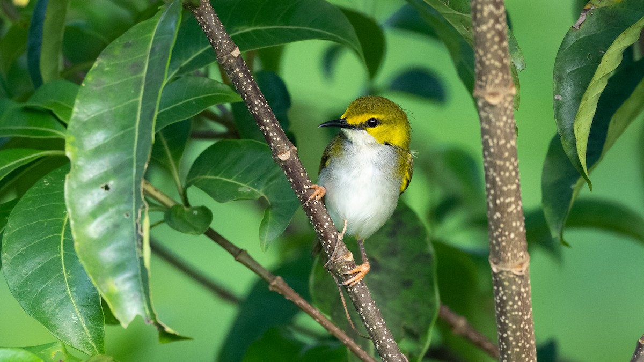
I need to know which of the bird seen at (364,170) and pixel (245,5) is farther from the camera.
Answer:
bird seen at (364,170)
I need to know which of pixel (355,147) and pixel (17,277) is farther from the camera.
Answer:
pixel (355,147)
Quick one: depth of pixel (550,175)? Measure in centimeters. Just the number.
Answer:
30.3
Now find how far pixel (245,5) is from the bird seen at (364,170). Measure in centimeters. Just the number.
Answer:
9.2
